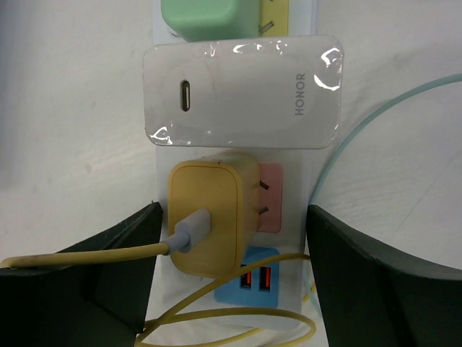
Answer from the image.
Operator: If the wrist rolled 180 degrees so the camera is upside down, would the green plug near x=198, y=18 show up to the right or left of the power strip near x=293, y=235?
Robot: right
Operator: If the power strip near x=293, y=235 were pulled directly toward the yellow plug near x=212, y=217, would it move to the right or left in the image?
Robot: left
